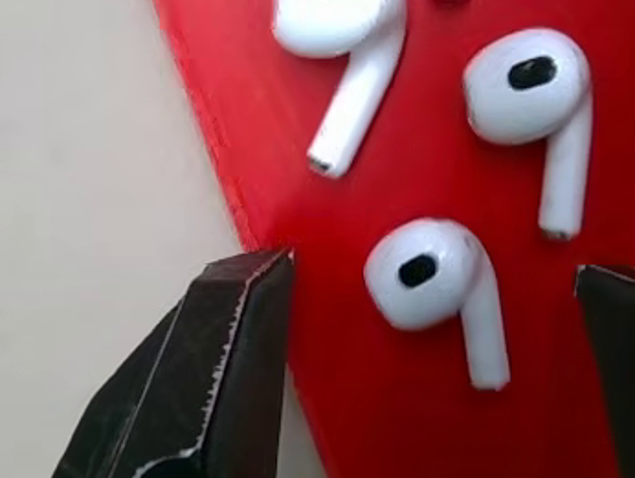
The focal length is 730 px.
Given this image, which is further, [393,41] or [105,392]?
[393,41]

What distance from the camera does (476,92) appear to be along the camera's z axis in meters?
0.094

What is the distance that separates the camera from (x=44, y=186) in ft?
0.357

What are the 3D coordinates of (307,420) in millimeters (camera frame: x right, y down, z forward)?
(-1, 27, 108)

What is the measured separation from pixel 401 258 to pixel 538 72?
0.097ft

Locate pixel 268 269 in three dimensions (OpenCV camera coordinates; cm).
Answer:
(-0.6, 0.4, 9.7)

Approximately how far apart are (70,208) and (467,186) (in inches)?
2.26

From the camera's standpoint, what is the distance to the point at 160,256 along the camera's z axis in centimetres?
10.9

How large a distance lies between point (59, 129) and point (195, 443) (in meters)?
0.062

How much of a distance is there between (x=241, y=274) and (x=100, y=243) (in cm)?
2.7

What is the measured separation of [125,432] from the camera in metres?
0.063

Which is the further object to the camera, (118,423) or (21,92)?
(21,92)

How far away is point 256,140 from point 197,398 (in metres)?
0.046

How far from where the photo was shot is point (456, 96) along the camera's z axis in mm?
100

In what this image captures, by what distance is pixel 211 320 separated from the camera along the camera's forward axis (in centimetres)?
8.0

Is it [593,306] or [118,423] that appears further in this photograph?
[593,306]

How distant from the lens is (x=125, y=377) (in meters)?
0.071

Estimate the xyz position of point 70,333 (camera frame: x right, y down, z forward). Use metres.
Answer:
(-0.037, 0.014, 0.113)

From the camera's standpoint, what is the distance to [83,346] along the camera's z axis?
0.370 ft

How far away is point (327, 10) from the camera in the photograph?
0.294 feet

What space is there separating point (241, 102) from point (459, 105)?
30mm
